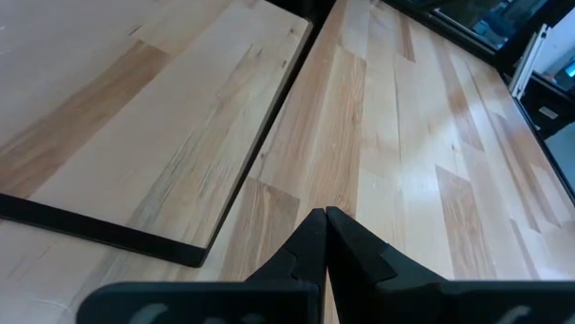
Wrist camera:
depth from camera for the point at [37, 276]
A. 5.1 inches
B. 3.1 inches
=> A
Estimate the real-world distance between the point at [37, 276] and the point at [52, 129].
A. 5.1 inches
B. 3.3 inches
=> B
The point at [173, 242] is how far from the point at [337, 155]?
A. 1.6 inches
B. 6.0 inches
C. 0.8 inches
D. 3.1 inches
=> B
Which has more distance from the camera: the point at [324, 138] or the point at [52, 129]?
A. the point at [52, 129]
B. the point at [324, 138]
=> B
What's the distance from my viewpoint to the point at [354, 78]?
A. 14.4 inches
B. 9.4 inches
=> A
